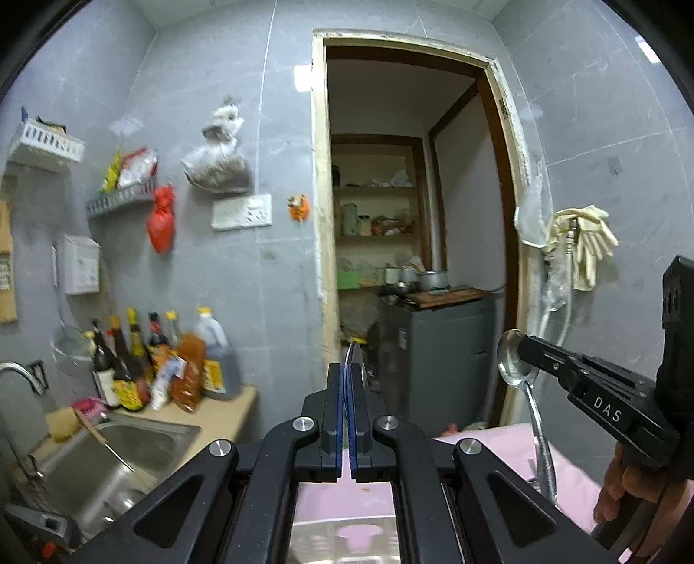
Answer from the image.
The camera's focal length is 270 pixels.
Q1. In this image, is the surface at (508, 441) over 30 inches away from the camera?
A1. no

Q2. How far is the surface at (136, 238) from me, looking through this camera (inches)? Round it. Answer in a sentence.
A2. The depth is 25 inches.

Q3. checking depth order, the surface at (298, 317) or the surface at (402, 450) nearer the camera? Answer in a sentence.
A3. It looks like the surface at (402, 450) is nearer.

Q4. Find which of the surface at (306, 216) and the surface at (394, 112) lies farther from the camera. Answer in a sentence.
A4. The surface at (394, 112) is deeper.

